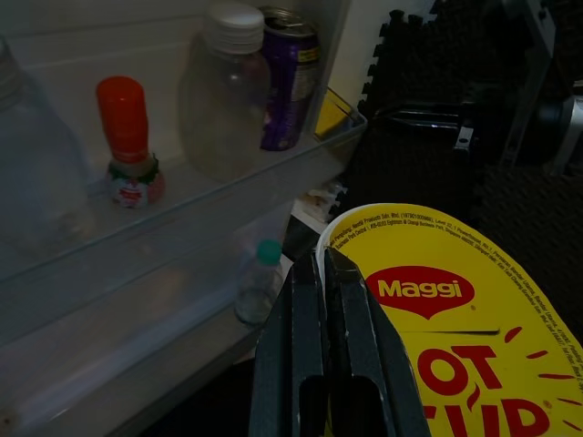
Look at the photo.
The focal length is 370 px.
(1) Work out how far pixel (408,25) is from the camera's viewpoint. A rough figure will do.
Solution: Roughly 33 inches.
(2) distance pixel (410,114) and pixel (455,67)
A rough figure will do.
Solution: Just about 24 inches.
(3) Need to know if pixel (455,67) is further from the camera than pixel (459,124). Reply YES or NO.
Solution: YES
(4) Depth estimate for pixel (66,382), please. A rough figure will do.
Solution: Pixel (66,382) sits about 18 inches away.
(5) i need the depth for pixel (415,303)
A rough figure will do.
Solution: Pixel (415,303) sits about 6 inches away.
(6) From where this photo was taken, how far away is pixel (410,114)? A rough figure will do.
Solution: Pixel (410,114) sits about 12 inches away.
(7) Estimate the distance that separates pixel (415,303) and pixel (506,201). A rough figure will do.
Solution: The distance is about 31 inches.
